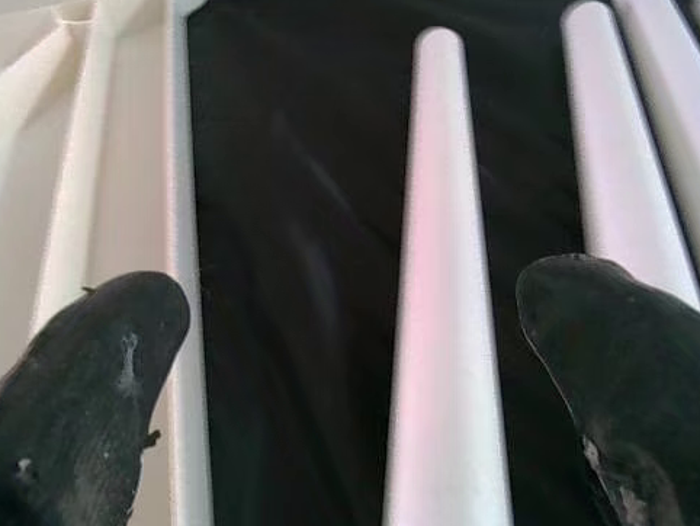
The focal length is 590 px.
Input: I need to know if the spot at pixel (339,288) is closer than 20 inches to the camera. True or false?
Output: true
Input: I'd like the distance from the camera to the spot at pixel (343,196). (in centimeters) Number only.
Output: 29.7
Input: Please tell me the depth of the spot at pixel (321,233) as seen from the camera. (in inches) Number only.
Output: 11.1
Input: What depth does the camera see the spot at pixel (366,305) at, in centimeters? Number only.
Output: 24.9
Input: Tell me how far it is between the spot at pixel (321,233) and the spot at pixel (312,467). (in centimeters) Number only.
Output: 11.6
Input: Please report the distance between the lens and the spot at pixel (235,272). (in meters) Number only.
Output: 0.265
